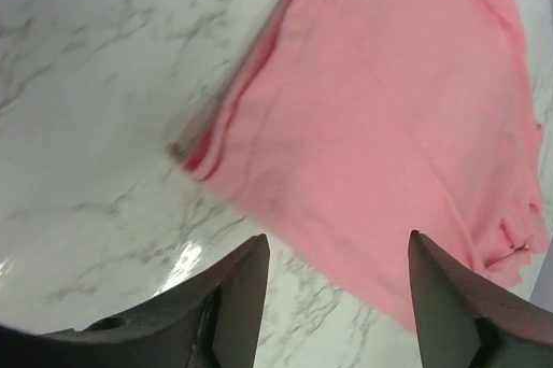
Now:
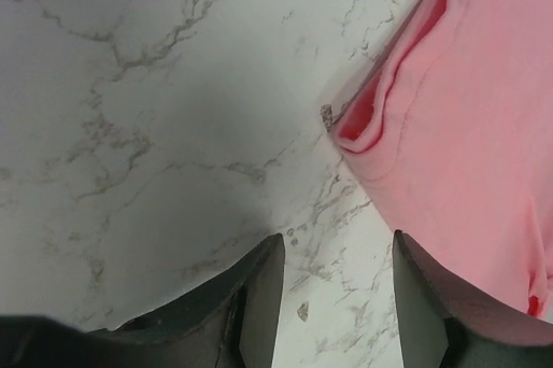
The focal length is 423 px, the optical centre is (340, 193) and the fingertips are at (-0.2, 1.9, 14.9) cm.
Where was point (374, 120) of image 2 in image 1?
[212, 151]
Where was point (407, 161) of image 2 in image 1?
[265, 180]
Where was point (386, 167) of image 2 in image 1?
[231, 189]
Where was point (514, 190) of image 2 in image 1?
[421, 186]
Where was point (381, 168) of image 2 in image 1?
[226, 191]
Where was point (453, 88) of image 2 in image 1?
[316, 107]
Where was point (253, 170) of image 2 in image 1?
[104, 207]
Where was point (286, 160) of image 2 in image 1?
[138, 195]
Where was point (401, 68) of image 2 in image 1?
[241, 102]
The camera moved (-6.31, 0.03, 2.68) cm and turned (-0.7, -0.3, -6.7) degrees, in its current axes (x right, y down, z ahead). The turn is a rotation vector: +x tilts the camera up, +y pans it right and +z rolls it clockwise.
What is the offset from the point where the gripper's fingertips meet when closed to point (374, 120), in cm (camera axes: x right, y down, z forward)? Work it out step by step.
In image 1: (212, 151)
Lens distortion: small
With the camera's turn undone = (212, 151) rotated by (0.7, 0.3, 6.7) degrees = (220, 131)
Shift in x = 220 - 374 = -154 px
Pixels from centre = 220 - 340 = -120 px
Depth = (focal length × move right - pixels from centre × move ahead) / shift = (423 × (-6.31) - (-120) × 2.68) / (-154) = (-2669.13 - (-321.6)) / (-154) = -2347.53 / (-154) = 15.2 cm
Right of the camera = (x - centre x) × depth / focal length = (374 - 340) × 15.2 / 423 = 1.2 cm
Down from the camera = (y - centre y) × depth / focal length = (120 - 193) × 15.2 / 423 = -2.6 cm
From the fingertips = (right, down, depth) - fingertips = (1.2, -2.6, 15.2) - (-0.2, 1.9, 14.9) = (1.4, -4.5, 0.3) cm
Between the fingers? no
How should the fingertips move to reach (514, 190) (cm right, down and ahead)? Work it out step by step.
In image 1: (421, 186)
Lens distortion: small
With the camera's turn undone = (421, 186) rotated by (0.7, 0.3, 6.7) degrees = (424, 190)
Shift in x = 424 - 514 = -90 px
Pixels from centre = 424 - 340 = 84 px
Depth = (focal length × move right - pixels from centre × move ahead) / shift = (423 × (-6.31) - 84 × 2.68) / (-90) = (-2669.13 - 225.12) / (-90) = -2894.25 / (-90) = 32.2 cm
Right of the camera = (x - centre x) × depth / focal length = (514 - 340) × 32.2 / 423 = 13.2 cm
Down from the camera = (y - centre y) × depth / focal length = (190 - 193) × 32.2 / 423 = -0.2 cm
From the fingertips = (right, down, depth) - fingertips = (13.2, -0.2, 32.2) - (-0.2, 1.9, 14.9) = (13.4, -2.1, 17.3) cm
Between the fingers? no
